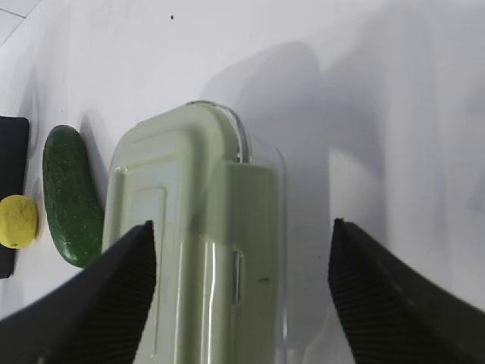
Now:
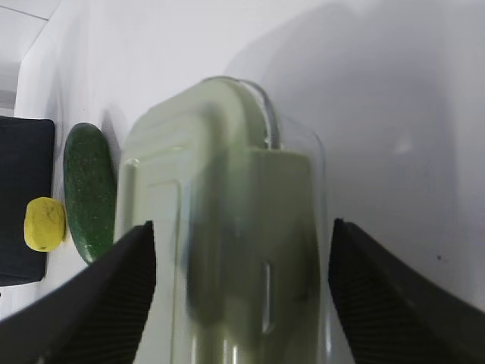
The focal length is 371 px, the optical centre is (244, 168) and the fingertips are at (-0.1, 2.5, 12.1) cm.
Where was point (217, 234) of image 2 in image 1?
[198, 232]
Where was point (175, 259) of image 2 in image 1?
[161, 254]
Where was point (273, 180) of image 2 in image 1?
[244, 187]
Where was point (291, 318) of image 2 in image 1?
[255, 294]
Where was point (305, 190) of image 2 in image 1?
[268, 196]
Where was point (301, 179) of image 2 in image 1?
[266, 187]
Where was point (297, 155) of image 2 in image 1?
[263, 167]
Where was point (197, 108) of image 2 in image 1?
[181, 126]
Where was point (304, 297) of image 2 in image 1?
[266, 280]
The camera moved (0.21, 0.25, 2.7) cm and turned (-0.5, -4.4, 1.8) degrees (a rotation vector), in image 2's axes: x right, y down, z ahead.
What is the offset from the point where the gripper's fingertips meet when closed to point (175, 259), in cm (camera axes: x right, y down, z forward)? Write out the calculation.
Same point in image 1: (161, 254)
Lens distortion: small, but the parallax is too slight for a reliable depth
Estimated depth ≈ 12.7 cm
Right of the camera = (x − centre x) × depth / focal length = (175 − 244) × 12.7 / 371 = -2.4 cm
Down from the camera = (y − centre y) × depth / focal length = (259 − 168) × 12.7 / 371 = 3.1 cm
From the fingertips = (right, down, depth) − fingertips = (-2.4, 3.1, 12.7) − (-0.1, 2.5, 12.1) = (-2.3, 0.6, 0.6) cm
Would closing now pinch that exact spot? maybe
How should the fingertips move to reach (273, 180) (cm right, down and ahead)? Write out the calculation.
Same point in image 1: (244, 187)
Lens distortion: small
Corrected for the turn = (244, 187) rotated by (0.5, 4.4, -1.8) degrees = (273, 183)
Disparity in y = 183 − 180 = 3 px, too small to triangulate
Estimated depth ≈ 10.8 cm
Right of the camera = (x − centre x) × depth / focal length = (273 − 244) × 10.8 / 371 = 0.8 cm
Down from the camera = (y − centre y) × depth / focal length = (180 − 168) × 10.8 / 371 = 0.3 cm
From the fingertips = (right, down, depth) − fingertips = (0.8, 0.3, 10.8) − (-0.1, 2.5, 12.1) = (0.9, -2.2, -1.3) cm
Would closing now pinch that exact spot? no
